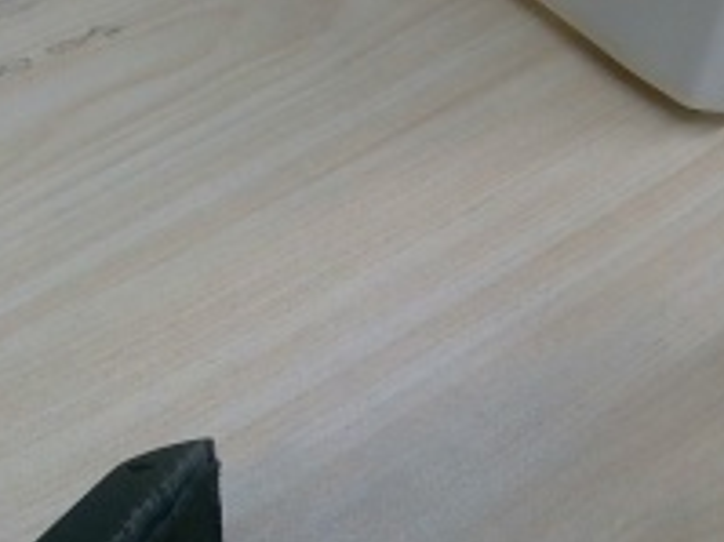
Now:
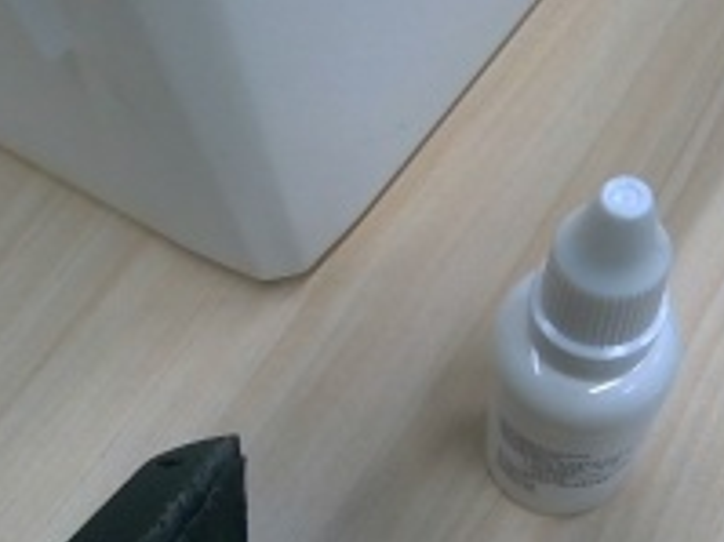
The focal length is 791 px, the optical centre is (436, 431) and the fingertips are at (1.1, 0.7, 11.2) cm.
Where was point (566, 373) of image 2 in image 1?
out of view
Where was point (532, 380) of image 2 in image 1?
out of view
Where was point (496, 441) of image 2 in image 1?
out of view
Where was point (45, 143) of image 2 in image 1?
out of view
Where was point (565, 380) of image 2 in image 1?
out of view
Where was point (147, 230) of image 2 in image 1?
[573, 35]
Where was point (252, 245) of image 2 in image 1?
[710, 59]
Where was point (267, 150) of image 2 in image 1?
out of view
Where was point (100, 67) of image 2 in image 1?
out of view
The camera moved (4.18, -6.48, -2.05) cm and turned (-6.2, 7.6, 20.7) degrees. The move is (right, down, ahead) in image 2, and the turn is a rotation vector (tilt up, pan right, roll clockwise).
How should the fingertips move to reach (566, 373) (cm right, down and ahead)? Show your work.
Same point in image 1: out of view, so can't triangulate
Estimated depth ~ 12.1 cm
Right of the camera = (x - centre x) * depth / focal length = (566 - 436) * 12.1 / 791 = 2.0 cm
Down from the camera = (y - centre y) * depth / focal length = (373 - 431) * 12.1 / 791 = -0.9 cm
From the fingertips = (right, down, depth) - fingertips = (2.0, -0.9, 12.1) - (1.1, 0.7, 11.2) = (0.9, -1.6, 0.9) cm
Between the fingers? maybe
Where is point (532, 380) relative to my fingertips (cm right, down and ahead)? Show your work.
Same point in image 1: out of view, so can't triangulate
Estimated depth ~ 12.4 cm
Right of the camera = (x - centre x) * depth / focal length = (532 - 436) * 12.4 / 791 = 1.5 cm
Down from the camera = (y - centre y) * depth / focal length = (380 - 431) * 12.4 / 791 = -0.8 cm
From the fingertips = (right, down, depth) - fingertips = (1.5, -0.8, 12.4) - (1.1, 0.7, 11.2) = (0.4, -1.5, 1.2) cm
Between the fingers? no
